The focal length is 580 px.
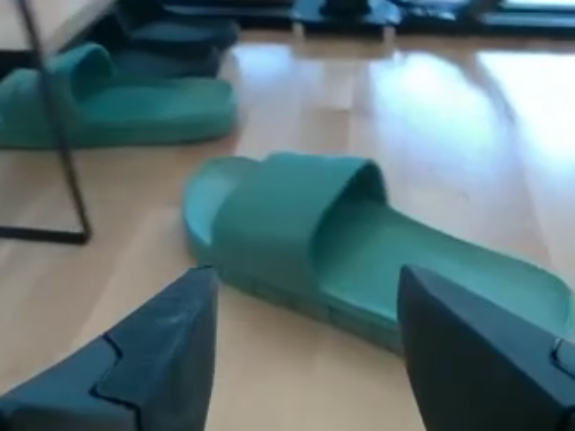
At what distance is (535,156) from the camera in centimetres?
49.4

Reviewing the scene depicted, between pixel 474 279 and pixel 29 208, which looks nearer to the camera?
pixel 474 279

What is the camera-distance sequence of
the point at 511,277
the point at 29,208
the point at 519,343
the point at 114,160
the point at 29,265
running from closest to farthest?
1. the point at 519,343
2. the point at 511,277
3. the point at 29,265
4. the point at 29,208
5. the point at 114,160

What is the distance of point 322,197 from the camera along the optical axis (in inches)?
13.30

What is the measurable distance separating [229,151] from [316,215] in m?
0.189

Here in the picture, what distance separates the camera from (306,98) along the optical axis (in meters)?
0.576

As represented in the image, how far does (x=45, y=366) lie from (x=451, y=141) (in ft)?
1.222

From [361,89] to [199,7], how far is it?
11.63 inches

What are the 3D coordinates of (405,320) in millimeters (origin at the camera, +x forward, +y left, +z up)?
(91, -18, -16)

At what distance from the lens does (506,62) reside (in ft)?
2.108

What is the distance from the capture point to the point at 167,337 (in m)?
0.075

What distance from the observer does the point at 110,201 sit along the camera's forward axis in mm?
439

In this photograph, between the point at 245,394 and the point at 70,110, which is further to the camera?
the point at 70,110

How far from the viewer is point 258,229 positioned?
0.342m

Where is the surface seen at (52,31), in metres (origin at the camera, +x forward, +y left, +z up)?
(0.324, 0.139, 0.109)

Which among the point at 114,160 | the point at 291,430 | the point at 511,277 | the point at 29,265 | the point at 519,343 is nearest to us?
the point at 519,343

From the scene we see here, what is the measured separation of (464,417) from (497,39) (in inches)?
27.75

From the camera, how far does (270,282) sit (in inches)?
13.60

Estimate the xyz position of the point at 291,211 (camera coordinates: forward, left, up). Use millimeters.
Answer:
(338, -2, 2)

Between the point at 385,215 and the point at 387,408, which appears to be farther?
the point at 385,215

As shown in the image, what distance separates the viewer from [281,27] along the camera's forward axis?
2.375 feet

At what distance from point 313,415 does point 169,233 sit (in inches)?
6.82

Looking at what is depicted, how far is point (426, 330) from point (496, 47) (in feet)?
2.197
